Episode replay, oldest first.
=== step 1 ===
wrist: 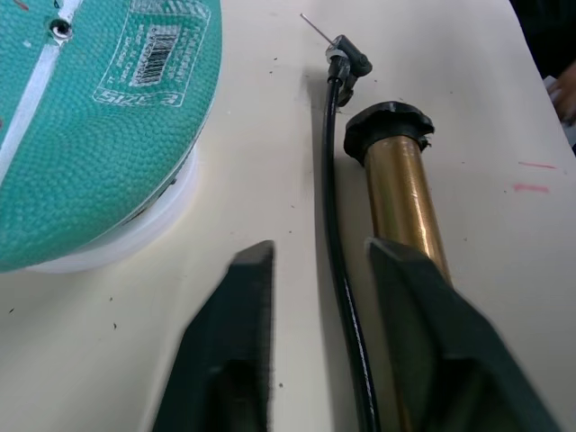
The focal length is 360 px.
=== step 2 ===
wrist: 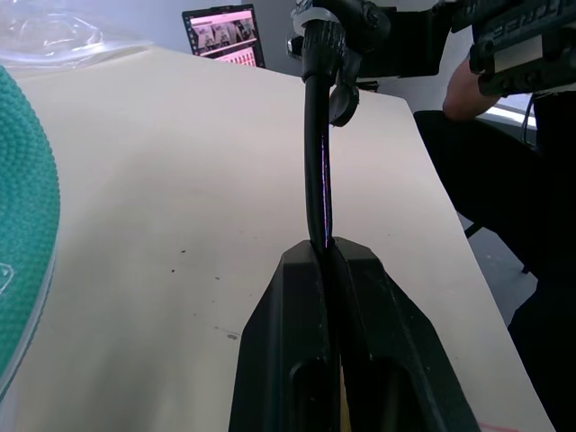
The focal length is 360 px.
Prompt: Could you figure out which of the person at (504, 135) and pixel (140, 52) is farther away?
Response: The person at (504, 135)

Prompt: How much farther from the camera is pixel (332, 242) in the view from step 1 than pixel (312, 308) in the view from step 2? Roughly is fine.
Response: 0.10 m

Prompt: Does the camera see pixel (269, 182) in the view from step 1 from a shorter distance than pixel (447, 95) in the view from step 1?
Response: Yes

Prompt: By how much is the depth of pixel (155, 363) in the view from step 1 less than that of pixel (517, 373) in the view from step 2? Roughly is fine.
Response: 0.06 m

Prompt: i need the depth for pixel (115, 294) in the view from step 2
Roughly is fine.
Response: About 0.18 m

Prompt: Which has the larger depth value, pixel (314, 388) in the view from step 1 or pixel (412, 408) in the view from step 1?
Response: Pixel (314, 388) in the view from step 1

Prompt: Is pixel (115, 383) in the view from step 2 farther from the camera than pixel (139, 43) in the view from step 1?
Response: Yes

